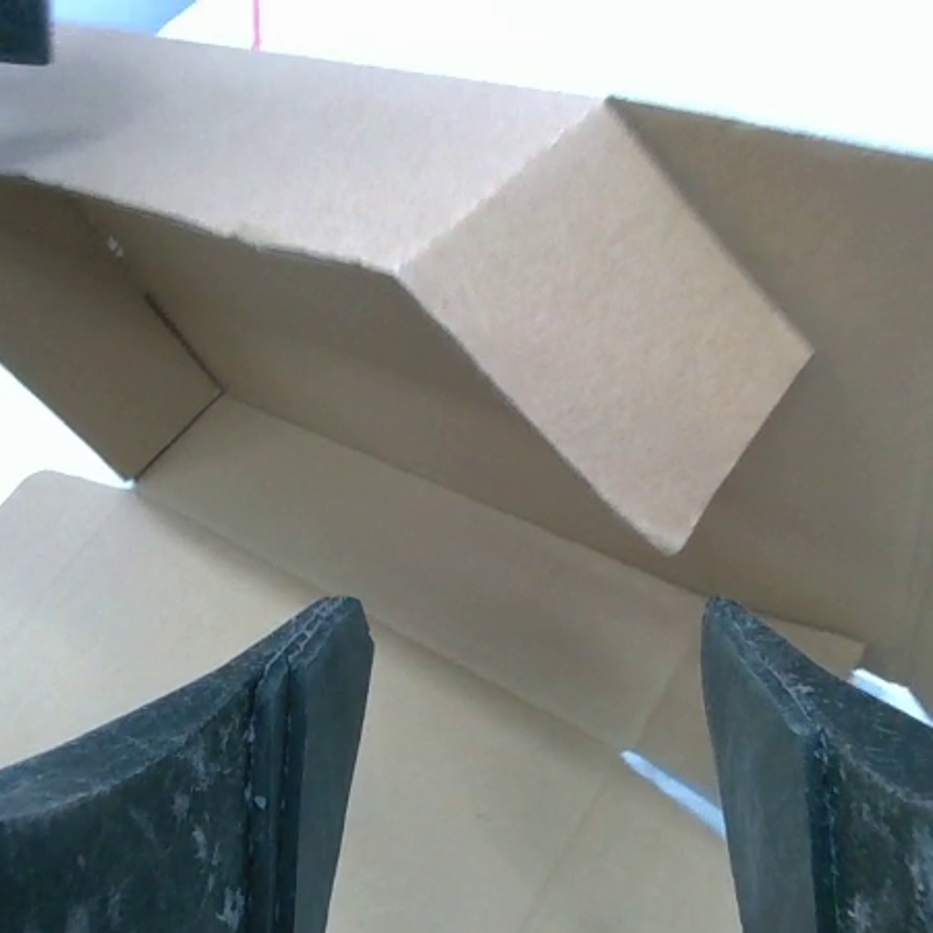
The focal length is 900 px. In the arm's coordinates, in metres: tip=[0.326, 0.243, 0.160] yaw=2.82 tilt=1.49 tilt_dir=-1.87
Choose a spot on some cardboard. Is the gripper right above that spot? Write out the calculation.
Cardboard: at (529, 363)
Where the gripper would land: (657, 845)
Error right in the picture ≈ 0.008 m (as if seen from straight overhead; perspective puts the point's pixel left of the landing spot)
Error up in the picture ≈ 0.023 m
Picture right, in the arm's axes = (cos(yaw), sin(yaw)) = (cos(2.82), sin(2.82)) = (-0.949, 0.316)
Picture up, in the arm's axes = (-sin(yaw), cos(yaw)) = (-0.316, -0.949)
Move = error right · picture right + error up · picture up = 0.008 · (-0.949, 0.316) + 0.023 · (-0.316, -0.949) = (-0.015, -0.019) m
New position = tip + move = (0.326, 0.243) + (-0.015, -0.019) = (0.311, 0.224) m
Distance to move = √((-0.015)² + (-0.019)²) = 0.024 m
Lined up (within 0.02 m)? 0.024 ≥ 0.02, so no
